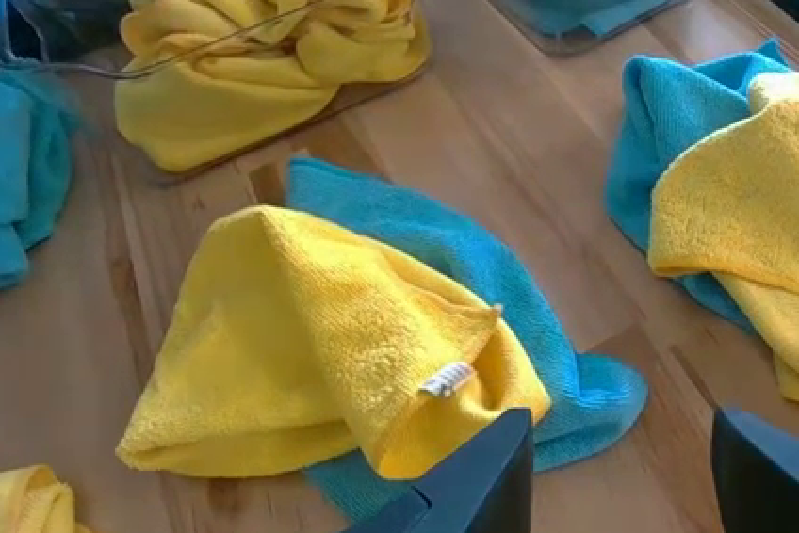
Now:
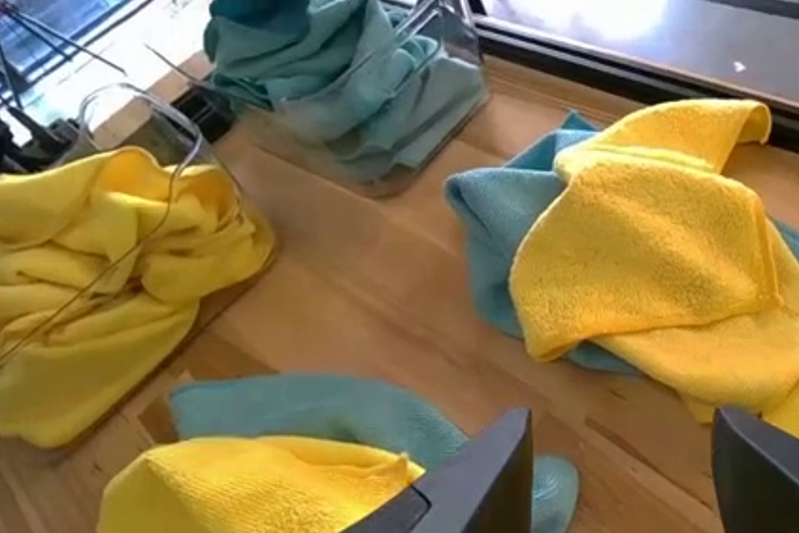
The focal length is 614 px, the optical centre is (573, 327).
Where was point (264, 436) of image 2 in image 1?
[366, 236]
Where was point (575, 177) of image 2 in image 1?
[772, 106]
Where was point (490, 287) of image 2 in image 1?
[629, 183]
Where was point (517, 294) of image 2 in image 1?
[659, 200]
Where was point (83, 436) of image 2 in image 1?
[195, 170]
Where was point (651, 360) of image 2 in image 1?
[765, 317]
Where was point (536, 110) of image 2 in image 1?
[732, 25]
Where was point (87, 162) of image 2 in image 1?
out of view
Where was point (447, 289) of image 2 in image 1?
[581, 168]
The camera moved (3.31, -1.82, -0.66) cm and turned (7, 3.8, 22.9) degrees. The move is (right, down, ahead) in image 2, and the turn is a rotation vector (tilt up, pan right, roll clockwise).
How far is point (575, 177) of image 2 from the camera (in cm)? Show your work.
Match in image 1: (772, 106)
Lens distortion: small
With the camera's turn undone = (772, 106) rotated by (-7, -3.8, -22.9) degrees = (641, 140)
Shift in x = 641 - 575 = 66 px
Pixels from centre = 641 - 573 = 68 px
Depth = (focal length · move right - pixels from centre · move ahead) / shift = (614 · 3.31 - 68 · (-0.66)) / 66 = (2032.34 - (-44.88)) / 66 = 2077.22 / 66 = 31.5 cm
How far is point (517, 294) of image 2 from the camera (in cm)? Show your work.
Match in image 1: (659, 200)
Lens distortion: small
With the camera's turn undone = (659, 200) rotated by (-7, -3.8, -22.9) degrees = (577, 260)
Shift in x = 577 - 517 = 60 px
Pixels from centre = 577 - 573 = 4 px
Depth = (focal length · move right - pixels from centre · move ahead) / shift = (614 · 3.31 - 4 · (-0.66)) / 60 = (2032.34 - (-2.64)) / 60 = 2034.98 / 60 = 33.9 cm
